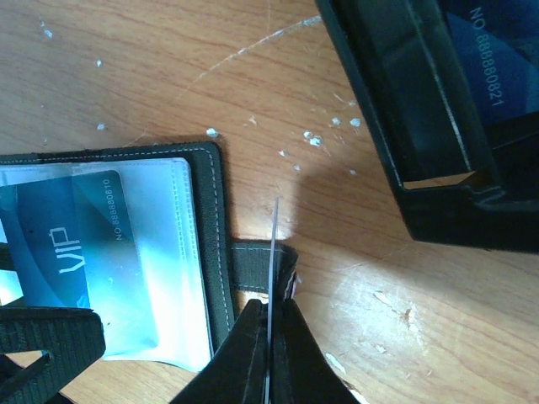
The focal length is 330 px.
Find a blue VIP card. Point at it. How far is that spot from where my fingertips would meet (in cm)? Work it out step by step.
Where the fingertips would meet: at (274, 312), depth ≈ 9.6 cm
Blue VIP card: at (66, 225), depth ≈ 13.8 cm
Forward = object depth − fingertip depth = 13.8 − 9.6 = 4.2 cm
Right of the fingertips ≈ -8.7 cm
Down from the fingertips ≈ -2.2 cm
Distance = √(forward² + right² + down²) = √(4.2² + (-8.7)² + (-2.2)²) = 9.9 cm
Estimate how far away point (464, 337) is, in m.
0.114
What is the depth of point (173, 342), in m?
0.148
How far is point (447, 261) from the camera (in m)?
0.111
